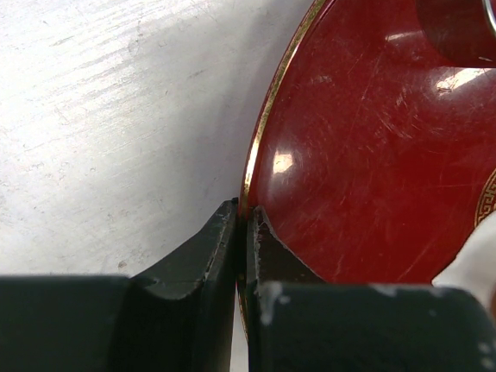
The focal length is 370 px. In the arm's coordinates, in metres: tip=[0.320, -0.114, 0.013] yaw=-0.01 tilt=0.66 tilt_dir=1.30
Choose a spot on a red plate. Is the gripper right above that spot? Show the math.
Red plate: at (404, 141)
Going straight down, the gripper lands at: (241, 209)
Gap right in the image ≈ 0.070 m
Gap up in the image ≈ 0.026 m
Image right, in the arm's axes = (cos(yaw), sin(yaw)) = (cos(-0.01), sin(-0.01)) = (1.000, -0.010)
Image up, in the arm's axes = (-sin(yaw), cos(yaw)) = (0.010, 1.000)
Move = gap right × image right + gap up × image up = 0.070 × (1.000, -0.010) + 0.026 × (0.010, 1.000) = (0.070, 0.025) m
Goal = tip + move = (0.320, -0.114) + (0.070, 0.025) = (0.390, -0.089) m
Length of the move = √(0.070² + 0.025²) = 0.074 m
Lined up (within 0.02 m)? 0.074 ≥ 0.02, so no
